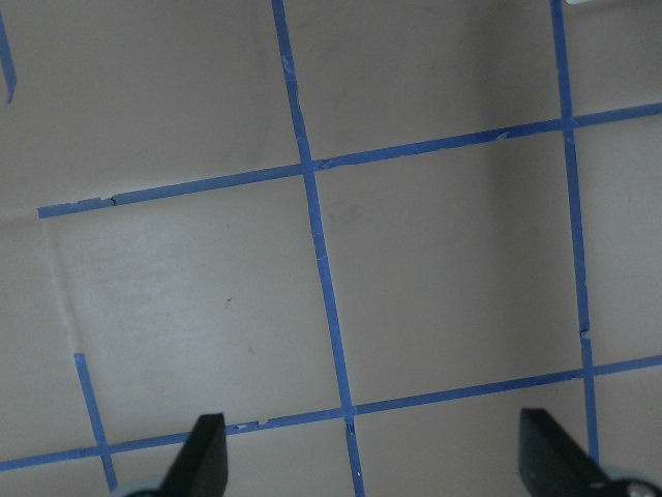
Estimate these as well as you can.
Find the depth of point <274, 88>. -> 424 mm
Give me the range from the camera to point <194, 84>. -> 423 mm
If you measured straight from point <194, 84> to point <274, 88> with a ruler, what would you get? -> 70 mm
